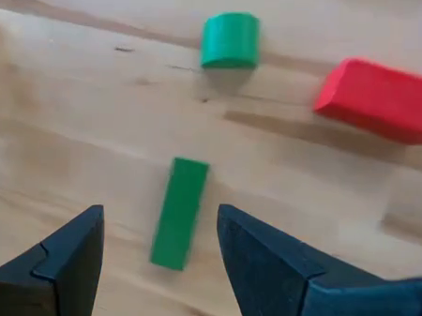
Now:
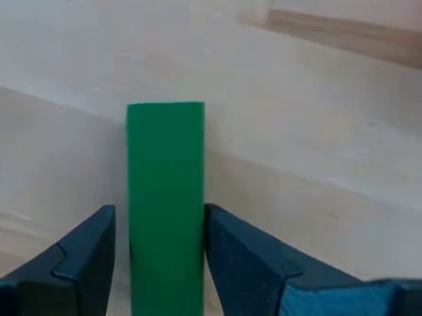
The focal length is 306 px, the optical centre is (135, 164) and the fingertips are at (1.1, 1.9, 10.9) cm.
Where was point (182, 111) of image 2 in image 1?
[194, 166]
